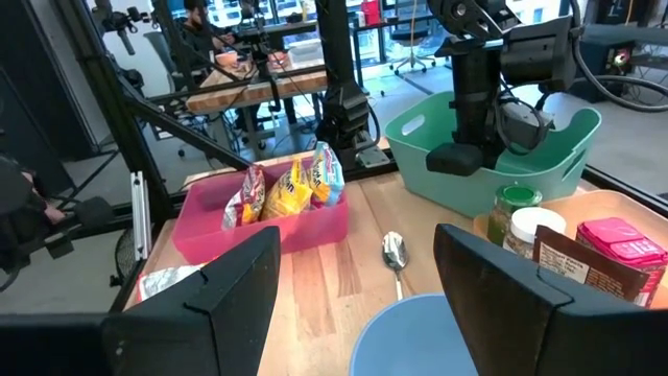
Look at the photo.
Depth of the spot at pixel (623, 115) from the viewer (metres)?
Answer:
Around 2.660m.
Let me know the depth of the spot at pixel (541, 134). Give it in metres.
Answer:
Around 0.392m.
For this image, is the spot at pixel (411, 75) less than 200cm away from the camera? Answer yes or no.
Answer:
No.
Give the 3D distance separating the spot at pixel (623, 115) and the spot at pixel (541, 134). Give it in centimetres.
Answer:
Around 309.8cm.
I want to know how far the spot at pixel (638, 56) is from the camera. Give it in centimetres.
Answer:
Around 282.6cm.
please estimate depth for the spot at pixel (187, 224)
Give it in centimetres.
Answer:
Around 52.8cm.
